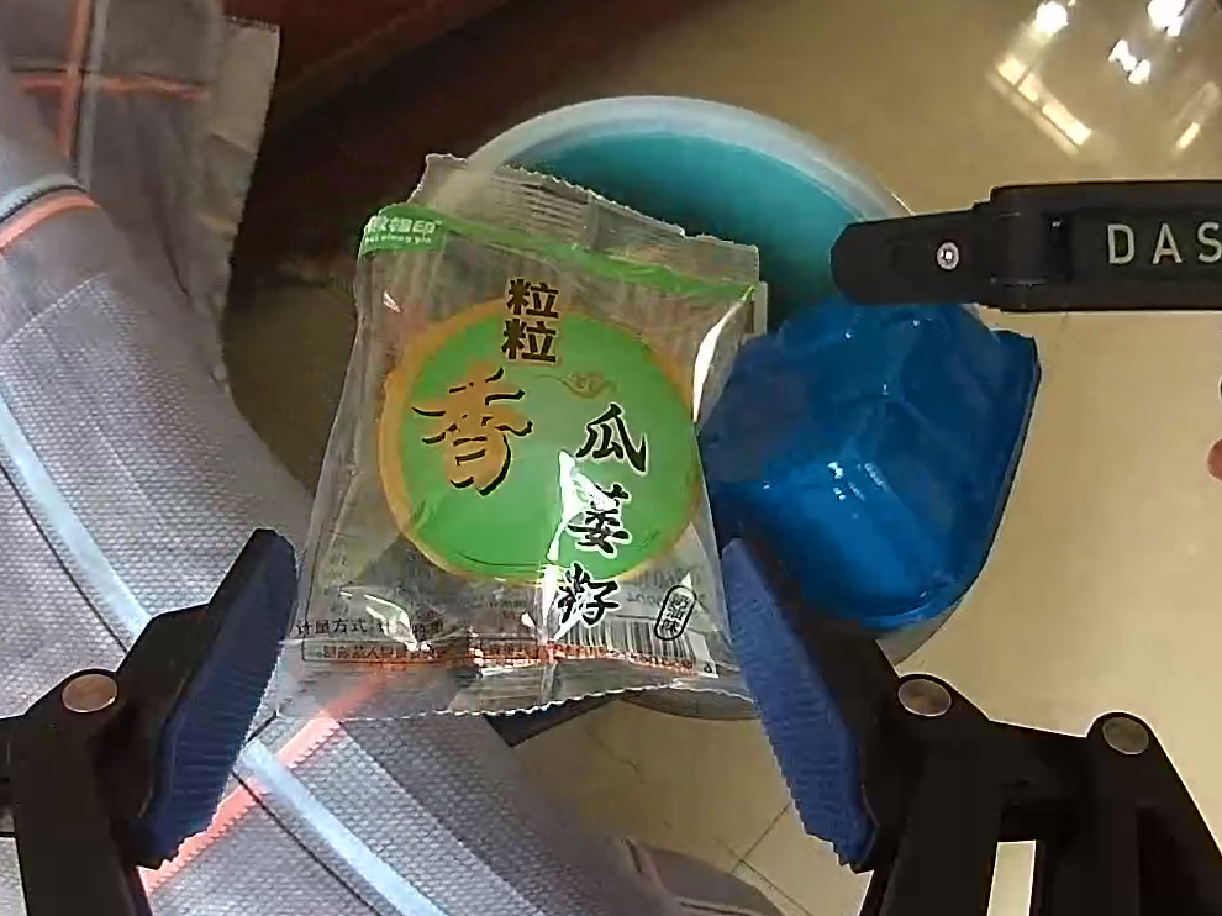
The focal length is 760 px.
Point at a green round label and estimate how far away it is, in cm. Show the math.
Location: (535, 436)
Edge pixels: (379, 433), (692, 426)
Size in the image = √((692 - 379)² + (433 - 426)²) = 313 px
Physical size ≈ 4.8 cm
Distance = focal length × physical size / size in the image = 760 × 4.8 / 313 = 11.7 cm
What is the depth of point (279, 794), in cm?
12.6
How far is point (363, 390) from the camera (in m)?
0.120
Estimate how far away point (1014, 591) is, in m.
0.663
